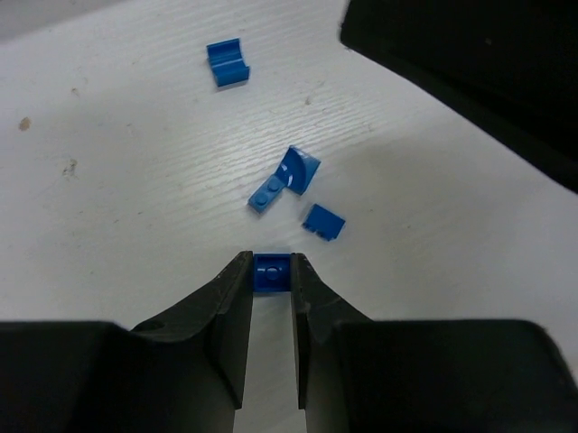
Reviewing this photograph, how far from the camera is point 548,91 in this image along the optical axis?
0.209 ft

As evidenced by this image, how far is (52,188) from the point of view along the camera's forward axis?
0.147 metres

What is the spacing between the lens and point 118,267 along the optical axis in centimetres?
14.7

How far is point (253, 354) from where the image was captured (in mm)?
152

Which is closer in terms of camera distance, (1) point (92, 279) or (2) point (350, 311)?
(2) point (350, 311)

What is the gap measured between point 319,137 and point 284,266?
0.065 meters

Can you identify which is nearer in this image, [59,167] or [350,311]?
[350,311]

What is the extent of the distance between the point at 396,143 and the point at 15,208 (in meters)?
0.172

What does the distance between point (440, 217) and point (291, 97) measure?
0.094 meters

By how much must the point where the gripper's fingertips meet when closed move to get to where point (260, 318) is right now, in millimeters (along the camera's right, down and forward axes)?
(-8, 26, 5)

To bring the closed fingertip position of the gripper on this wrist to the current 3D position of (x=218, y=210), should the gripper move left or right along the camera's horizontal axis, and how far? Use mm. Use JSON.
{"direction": "left", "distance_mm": 27}

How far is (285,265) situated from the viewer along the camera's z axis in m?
0.151

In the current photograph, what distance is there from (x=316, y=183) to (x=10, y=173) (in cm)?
13.0

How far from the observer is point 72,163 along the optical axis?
0.149 m

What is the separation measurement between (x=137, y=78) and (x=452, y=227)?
16.5 cm

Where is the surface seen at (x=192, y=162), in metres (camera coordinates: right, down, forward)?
(-0.044, -0.026, 0.158)

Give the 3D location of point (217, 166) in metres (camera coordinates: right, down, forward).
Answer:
(-0.033, -0.025, 0.160)

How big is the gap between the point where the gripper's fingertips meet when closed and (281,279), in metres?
0.008

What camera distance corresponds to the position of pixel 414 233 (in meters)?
0.171

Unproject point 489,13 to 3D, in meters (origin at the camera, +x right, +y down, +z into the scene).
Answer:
(0.040, -0.042, 0.070)

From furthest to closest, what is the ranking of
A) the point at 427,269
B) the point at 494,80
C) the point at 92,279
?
the point at 427,269 > the point at 92,279 > the point at 494,80

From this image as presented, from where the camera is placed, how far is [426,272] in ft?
0.557

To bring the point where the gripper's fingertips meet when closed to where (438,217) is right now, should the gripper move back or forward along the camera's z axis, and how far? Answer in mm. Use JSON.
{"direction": "forward", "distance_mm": 25}

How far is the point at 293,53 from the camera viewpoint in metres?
0.173

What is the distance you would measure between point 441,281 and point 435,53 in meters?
0.120

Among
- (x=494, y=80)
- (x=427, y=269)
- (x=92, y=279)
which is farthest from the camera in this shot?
(x=427, y=269)

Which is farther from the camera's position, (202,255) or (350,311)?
(202,255)
